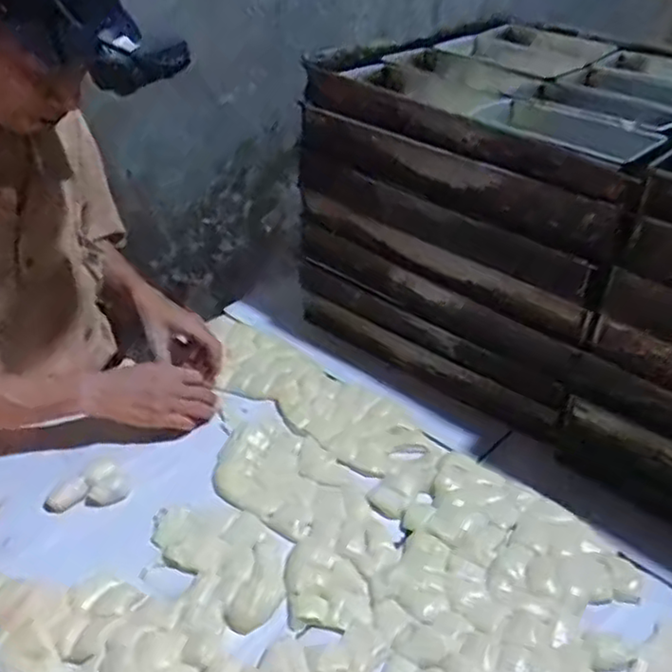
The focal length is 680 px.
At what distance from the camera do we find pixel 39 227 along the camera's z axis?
88.2cm

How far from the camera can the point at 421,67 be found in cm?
96.7

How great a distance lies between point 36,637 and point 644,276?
2.191ft

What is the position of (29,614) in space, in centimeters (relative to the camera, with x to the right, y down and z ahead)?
(-29.4, 26.8, 65.1)

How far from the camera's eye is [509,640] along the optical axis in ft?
2.056

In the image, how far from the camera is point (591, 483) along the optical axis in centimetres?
79.9

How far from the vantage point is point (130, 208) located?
1.469 metres

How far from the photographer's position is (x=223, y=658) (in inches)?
24.33

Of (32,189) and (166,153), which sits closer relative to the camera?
(32,189)

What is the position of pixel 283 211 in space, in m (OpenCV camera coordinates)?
(-0.125, -0.297, 1.637)

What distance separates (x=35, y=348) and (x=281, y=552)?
1.606 feet

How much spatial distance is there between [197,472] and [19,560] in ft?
0.725

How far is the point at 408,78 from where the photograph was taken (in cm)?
99.7

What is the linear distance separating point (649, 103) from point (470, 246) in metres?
0.298

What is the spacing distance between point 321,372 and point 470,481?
27.9 cm

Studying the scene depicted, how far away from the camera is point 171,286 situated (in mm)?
1543

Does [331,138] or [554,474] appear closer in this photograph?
[554,474]

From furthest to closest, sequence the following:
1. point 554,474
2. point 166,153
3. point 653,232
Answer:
point 166,153
point 554,474
point 653,232

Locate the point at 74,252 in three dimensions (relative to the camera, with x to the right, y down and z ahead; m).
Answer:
(-0.361, -0.115, 0.946)

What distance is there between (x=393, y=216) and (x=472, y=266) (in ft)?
0.457

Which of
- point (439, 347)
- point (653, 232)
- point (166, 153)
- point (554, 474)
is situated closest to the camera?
point (653, 232)

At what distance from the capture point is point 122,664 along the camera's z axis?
608 millimetres

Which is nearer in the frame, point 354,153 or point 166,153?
point 354,153
